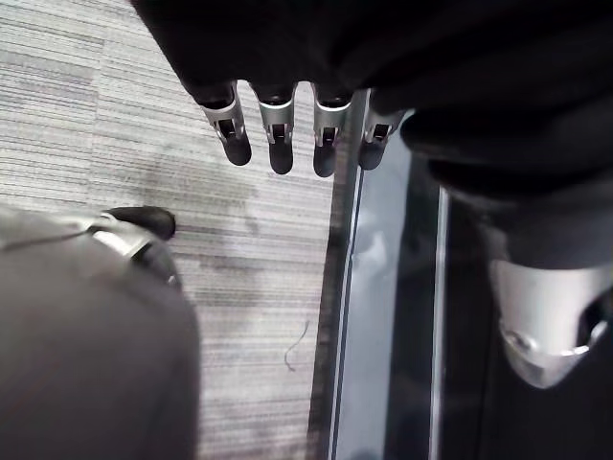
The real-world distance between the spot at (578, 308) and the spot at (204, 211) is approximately 563mm.
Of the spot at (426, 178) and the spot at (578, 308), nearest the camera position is the spot at (578, 308).
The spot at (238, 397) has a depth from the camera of 585mm.
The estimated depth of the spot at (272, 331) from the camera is 602mm.
